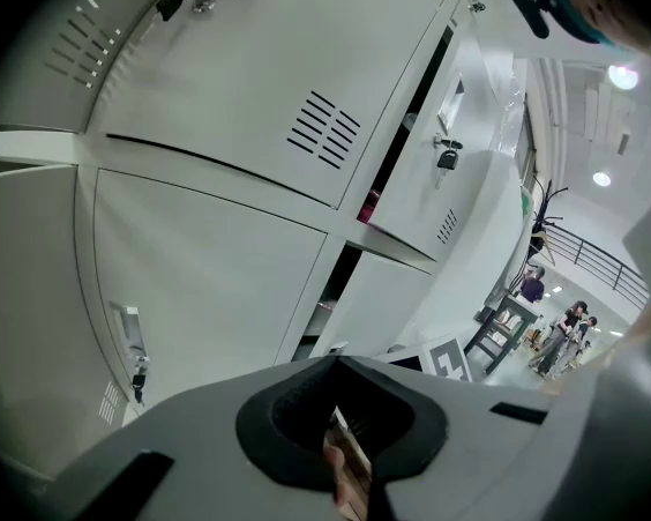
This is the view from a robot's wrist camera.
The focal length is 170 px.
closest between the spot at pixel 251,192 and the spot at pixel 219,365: the spot at pixel 251,192
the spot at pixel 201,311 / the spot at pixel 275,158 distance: 19.2 cm
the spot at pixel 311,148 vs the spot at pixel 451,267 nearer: the spot at pixel 311,148
